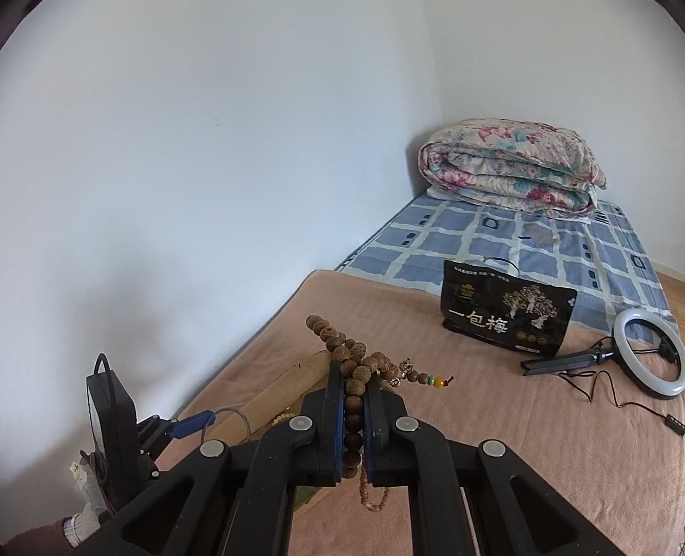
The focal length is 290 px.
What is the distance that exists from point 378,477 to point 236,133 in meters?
0.564

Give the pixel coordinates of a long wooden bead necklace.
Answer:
[351,388]

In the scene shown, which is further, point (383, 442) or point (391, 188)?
point (391, 188)

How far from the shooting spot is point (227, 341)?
0.558 m

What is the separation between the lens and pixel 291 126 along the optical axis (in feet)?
1.862

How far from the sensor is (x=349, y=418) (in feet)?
0.308

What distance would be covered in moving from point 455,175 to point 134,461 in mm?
1160

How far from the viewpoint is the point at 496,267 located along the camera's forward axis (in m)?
0.667

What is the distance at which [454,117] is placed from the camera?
125.2cm

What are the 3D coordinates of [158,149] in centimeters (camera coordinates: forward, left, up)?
(35.6, 29.6, 21.1)

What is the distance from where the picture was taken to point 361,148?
79.4 cm

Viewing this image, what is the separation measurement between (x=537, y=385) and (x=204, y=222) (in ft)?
2.130

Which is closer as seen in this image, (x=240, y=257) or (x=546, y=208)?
(x=240, y=257)

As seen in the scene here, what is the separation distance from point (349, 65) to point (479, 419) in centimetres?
90.3

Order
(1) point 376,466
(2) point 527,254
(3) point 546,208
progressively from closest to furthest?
(1) point 376,466 < (2) point 527,254 < (3) point 546,208

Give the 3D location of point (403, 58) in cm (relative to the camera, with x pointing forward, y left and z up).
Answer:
(87.9, -24.0, 89.7)

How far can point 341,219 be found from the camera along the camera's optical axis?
0.795 m

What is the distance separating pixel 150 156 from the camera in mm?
347
